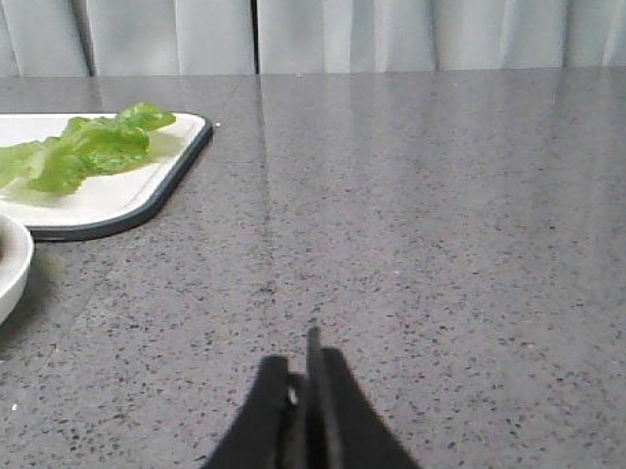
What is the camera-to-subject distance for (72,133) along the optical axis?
50.1 cm

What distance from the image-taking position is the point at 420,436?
236 mm

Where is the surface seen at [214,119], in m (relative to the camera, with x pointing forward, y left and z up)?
(0.599, 0.088, 0.102)

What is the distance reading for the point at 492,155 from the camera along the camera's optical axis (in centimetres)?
49.5

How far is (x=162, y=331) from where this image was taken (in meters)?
0.30

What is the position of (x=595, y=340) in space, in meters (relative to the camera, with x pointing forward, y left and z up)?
(0.284, -0.116, -0.044)

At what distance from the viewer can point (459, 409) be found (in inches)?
9.75

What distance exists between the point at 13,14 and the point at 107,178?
411mm

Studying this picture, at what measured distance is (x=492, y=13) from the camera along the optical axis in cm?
71.7

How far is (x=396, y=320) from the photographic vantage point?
30.1 centimetres

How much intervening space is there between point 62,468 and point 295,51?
606mm

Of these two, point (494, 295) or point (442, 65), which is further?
point (442, 65)

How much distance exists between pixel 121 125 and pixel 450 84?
14.26 inches

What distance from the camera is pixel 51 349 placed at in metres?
0.29

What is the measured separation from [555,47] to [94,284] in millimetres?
580

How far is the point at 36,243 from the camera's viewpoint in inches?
15.01

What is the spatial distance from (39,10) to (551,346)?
2.236 feet

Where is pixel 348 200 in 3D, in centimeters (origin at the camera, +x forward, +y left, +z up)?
(42.5, -2.2, 2.1)

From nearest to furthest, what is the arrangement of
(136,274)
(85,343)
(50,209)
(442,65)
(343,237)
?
(85,343), (136,274), (343,237), (50,209), (442,65)

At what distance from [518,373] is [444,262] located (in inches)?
3.60

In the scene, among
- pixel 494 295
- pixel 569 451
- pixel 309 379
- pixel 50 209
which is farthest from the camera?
pixel 50 209

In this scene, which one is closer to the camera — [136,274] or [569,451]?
[569,451]
